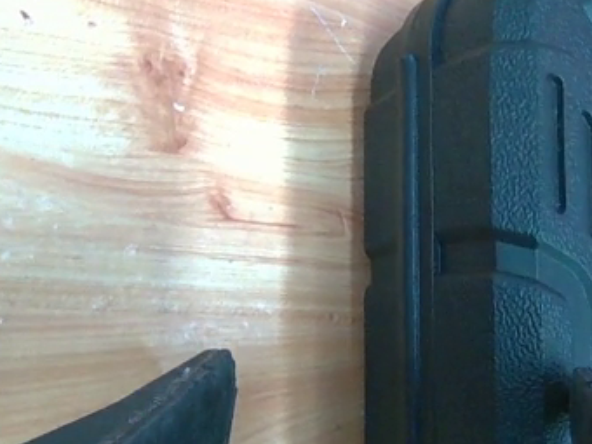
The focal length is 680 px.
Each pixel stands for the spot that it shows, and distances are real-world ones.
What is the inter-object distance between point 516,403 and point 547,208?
44 mm

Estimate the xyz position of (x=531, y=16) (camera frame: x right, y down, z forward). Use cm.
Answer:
(5.4, -4.7, 15.5)

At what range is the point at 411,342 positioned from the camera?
16.4 centimetres

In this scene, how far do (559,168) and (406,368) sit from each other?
60 mm

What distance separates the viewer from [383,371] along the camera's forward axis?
176 mm

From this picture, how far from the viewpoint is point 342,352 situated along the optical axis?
0.631ft

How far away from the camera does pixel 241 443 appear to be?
0.176m

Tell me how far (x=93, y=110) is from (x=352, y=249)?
0.252ft

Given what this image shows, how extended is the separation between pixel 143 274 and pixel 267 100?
58 millimetres

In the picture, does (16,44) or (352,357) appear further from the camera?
(352,357)

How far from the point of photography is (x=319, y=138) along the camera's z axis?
19.9 cm

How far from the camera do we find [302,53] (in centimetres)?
20.0

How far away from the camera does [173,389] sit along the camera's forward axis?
0.121 metres

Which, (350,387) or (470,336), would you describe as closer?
(470,336)

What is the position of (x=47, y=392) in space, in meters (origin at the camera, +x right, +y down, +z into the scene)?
(-0.055, 0.038, 0.158)

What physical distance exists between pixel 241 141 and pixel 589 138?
8.9 cm

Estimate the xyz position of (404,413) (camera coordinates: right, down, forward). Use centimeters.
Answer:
(2.7, 4.7, 16.2)

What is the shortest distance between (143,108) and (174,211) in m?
0.026

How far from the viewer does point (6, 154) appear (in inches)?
6.36

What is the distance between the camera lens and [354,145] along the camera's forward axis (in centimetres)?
20.4
